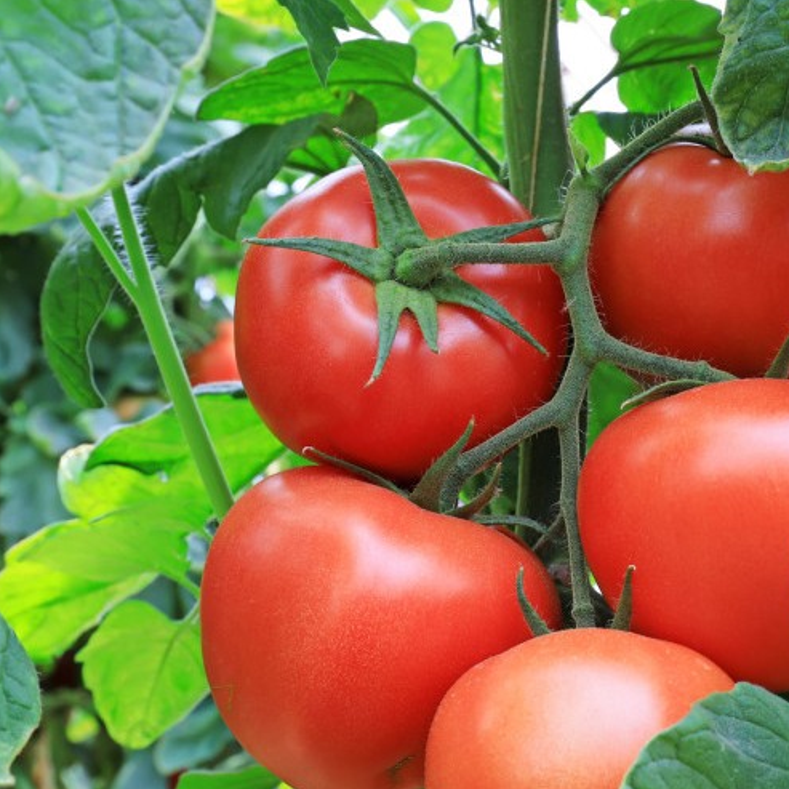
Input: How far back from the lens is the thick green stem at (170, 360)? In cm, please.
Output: 46.7 cm.
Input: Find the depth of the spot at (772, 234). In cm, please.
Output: 39.6 cm.
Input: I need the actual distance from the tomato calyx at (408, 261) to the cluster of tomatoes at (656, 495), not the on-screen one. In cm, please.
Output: 7.7 cm.
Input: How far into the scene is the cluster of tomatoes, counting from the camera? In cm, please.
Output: 37.7 cm.
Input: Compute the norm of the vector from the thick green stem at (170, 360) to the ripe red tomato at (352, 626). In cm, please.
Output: 11.6 cm.
